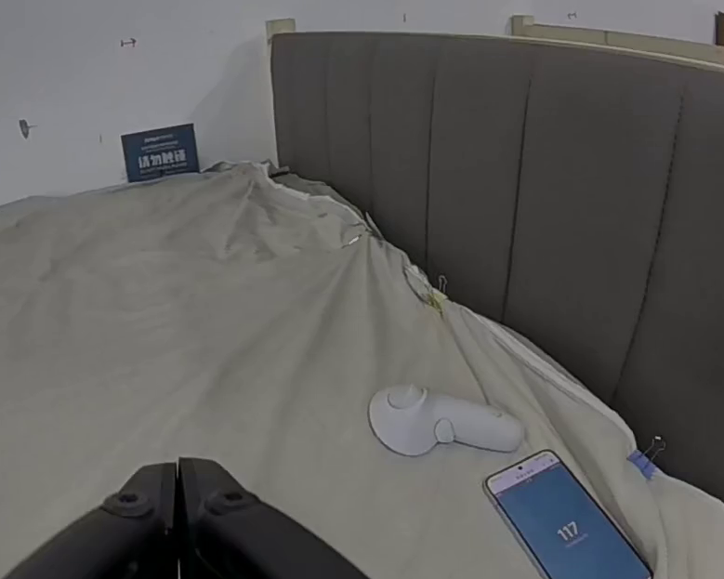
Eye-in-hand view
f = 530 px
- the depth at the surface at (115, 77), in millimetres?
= 1012
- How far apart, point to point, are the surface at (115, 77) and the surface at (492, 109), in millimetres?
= 884
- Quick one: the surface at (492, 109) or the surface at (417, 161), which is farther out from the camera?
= surface at (417, 161)
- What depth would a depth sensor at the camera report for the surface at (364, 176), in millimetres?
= 795
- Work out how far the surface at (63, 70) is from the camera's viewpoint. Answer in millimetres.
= 945
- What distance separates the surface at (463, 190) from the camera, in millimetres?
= 589
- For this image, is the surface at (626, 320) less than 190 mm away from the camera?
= no
